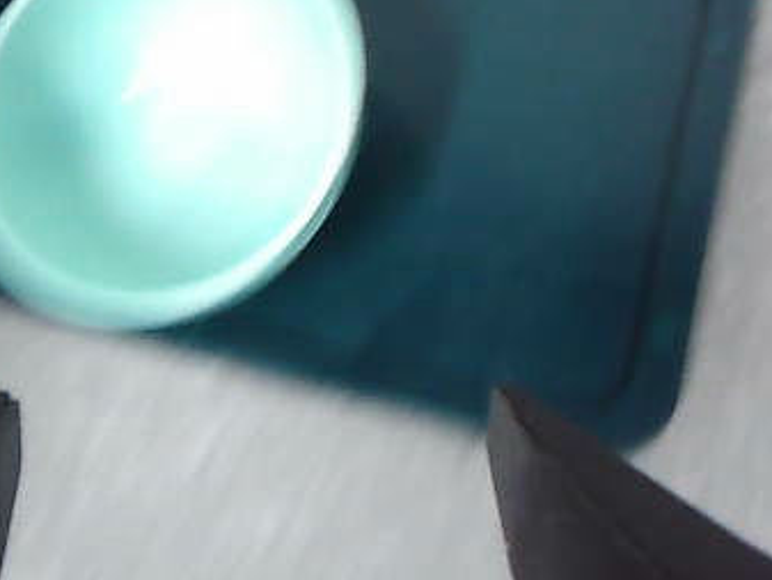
The fingertips would draw level with the teal bowl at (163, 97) after a forward move of 23 cm.
The distance separating the dark tray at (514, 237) from the fingertips is 20 cm.
